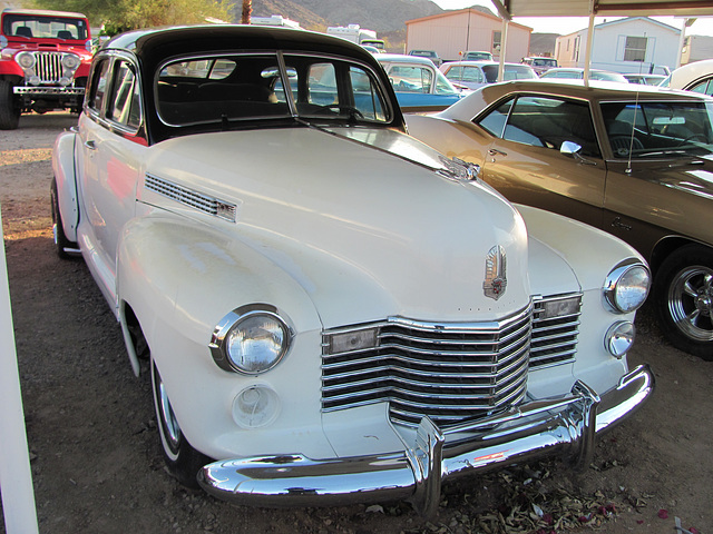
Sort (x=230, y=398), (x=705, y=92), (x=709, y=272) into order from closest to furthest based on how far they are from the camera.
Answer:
(x=230, y=398), (x=709, y=272), (x=705, y=92)

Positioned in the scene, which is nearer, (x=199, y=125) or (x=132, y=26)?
(x=199, y=125)

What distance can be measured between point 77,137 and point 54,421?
243 cm

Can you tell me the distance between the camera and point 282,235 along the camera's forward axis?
2.48 metres

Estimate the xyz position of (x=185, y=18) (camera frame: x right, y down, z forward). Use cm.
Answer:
(-683, -995, 2452)

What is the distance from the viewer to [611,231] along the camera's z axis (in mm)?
4270

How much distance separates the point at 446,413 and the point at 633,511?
95 cm

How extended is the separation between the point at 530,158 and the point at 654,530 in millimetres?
3164

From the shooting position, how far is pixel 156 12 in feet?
77.7

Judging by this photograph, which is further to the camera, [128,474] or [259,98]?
[259,98]

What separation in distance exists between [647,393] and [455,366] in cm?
94

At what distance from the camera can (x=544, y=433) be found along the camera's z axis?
2174 mm

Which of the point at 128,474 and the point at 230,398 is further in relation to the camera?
the point at 128,474

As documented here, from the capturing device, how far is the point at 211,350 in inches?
76.4

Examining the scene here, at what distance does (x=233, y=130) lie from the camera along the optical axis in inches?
123

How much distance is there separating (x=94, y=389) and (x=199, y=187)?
1.27 meters

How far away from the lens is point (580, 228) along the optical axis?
3.02 meters

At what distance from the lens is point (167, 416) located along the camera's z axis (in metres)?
2.45

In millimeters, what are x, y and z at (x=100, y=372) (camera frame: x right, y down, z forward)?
(-1399, 576, 3357)

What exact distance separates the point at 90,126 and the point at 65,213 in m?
0.70

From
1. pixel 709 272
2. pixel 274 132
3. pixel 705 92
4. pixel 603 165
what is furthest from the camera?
pixel 705 92

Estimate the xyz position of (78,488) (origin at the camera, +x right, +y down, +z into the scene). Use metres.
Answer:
(-1.13, 0.90, 2.49)

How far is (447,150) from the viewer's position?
5.68m
